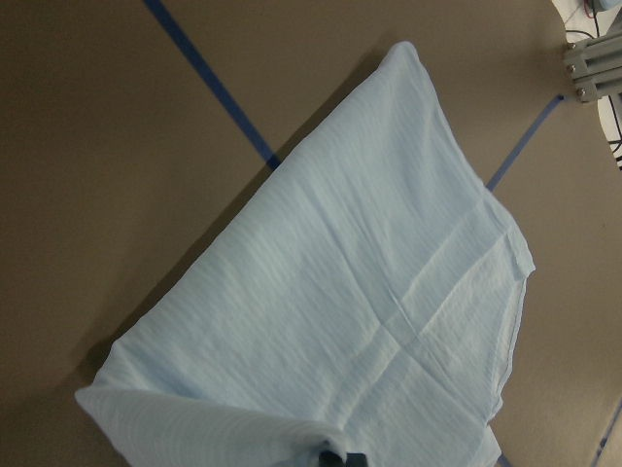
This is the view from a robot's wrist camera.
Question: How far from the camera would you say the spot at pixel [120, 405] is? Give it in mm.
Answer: 235 mm.

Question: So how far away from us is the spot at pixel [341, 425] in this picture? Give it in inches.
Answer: 14.8 in.

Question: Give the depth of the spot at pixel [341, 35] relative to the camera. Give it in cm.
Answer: 37.7 cm.

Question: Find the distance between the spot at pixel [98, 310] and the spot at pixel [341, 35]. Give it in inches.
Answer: 11.1 in.

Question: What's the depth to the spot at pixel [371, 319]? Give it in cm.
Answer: 38.7 cm.

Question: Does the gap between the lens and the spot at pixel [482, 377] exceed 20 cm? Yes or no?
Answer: Yes.

